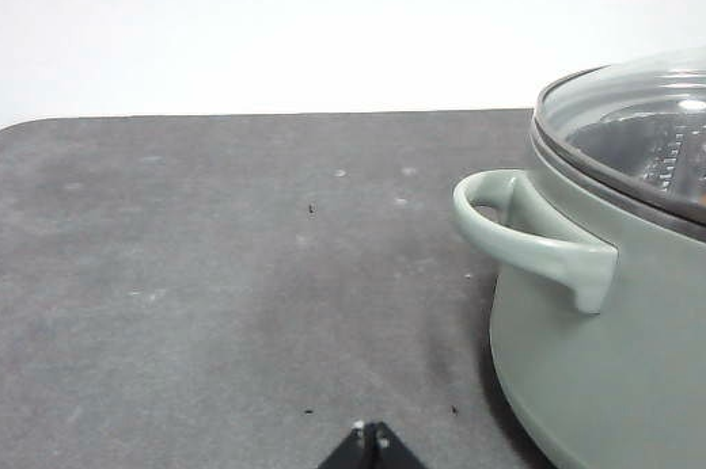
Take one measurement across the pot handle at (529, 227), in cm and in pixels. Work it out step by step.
Physical size ≈ 6.5 cm
Edge pixels: (459, 184), (611, 278)
Size in the image = √((611 − 459)² + (278 − 184)²) = 179 px
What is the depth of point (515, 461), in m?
0.278
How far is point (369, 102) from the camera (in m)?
0.733
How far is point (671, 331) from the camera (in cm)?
18.8
